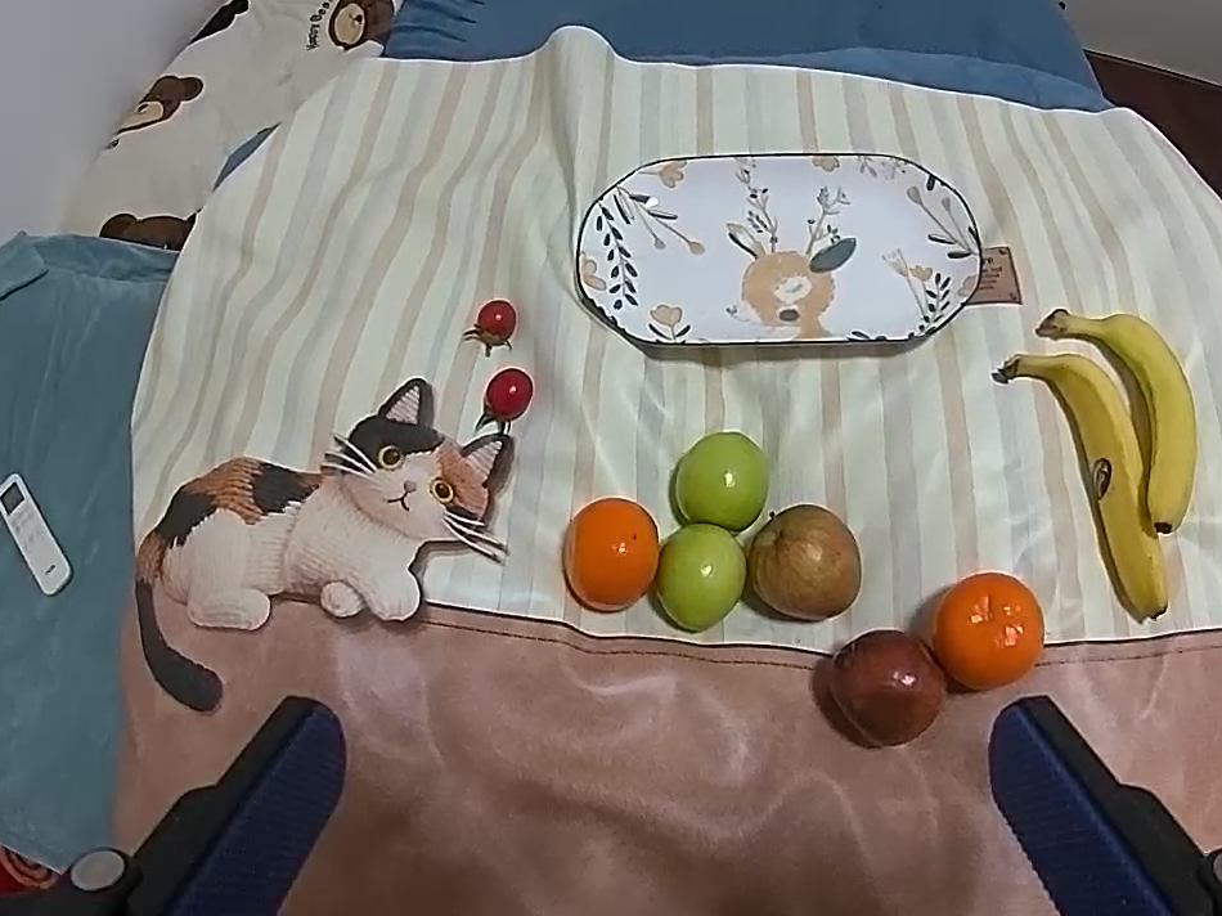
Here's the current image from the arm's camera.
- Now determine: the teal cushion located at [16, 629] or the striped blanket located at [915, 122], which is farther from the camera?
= teal cushion
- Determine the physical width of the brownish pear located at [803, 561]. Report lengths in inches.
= 2.1
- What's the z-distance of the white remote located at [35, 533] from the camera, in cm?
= 62.8
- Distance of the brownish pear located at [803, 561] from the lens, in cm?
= 35.9
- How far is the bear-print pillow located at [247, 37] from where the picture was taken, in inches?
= 37.3
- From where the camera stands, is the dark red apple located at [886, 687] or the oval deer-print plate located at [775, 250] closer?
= dark red apple
